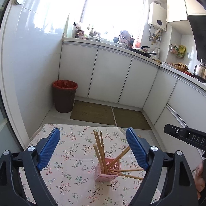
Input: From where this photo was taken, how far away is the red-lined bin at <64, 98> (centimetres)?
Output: 88.1 cm
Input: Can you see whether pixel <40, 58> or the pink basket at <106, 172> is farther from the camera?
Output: pixel <40, 58>
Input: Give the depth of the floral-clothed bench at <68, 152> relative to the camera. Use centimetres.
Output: 37.7 cm
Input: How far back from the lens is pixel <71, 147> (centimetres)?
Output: 40.4 cm
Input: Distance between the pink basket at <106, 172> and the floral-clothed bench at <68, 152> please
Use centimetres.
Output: 19.2 cm
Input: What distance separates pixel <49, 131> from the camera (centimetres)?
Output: 43.9 cm
